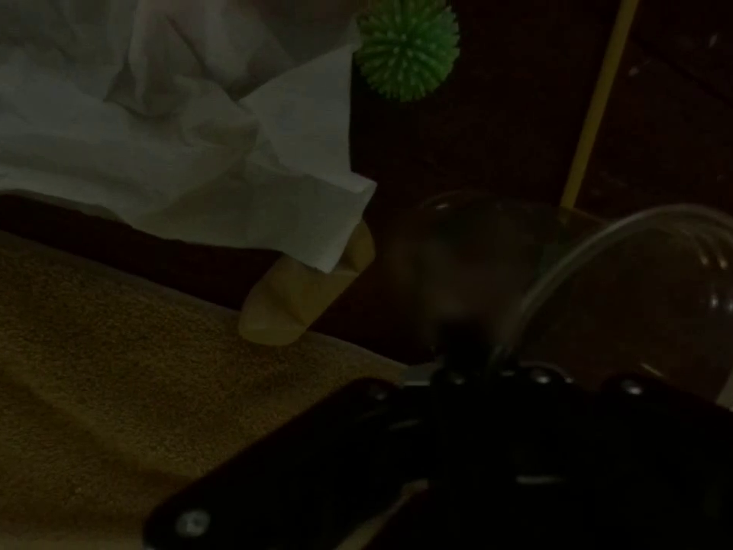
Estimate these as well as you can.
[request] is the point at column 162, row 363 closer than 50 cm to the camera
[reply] yes
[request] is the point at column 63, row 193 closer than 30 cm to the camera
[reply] yes
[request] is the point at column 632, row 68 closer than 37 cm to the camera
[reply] yes
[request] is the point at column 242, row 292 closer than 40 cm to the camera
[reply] yes
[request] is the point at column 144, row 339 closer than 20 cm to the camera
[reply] no
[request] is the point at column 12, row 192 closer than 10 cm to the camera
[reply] no
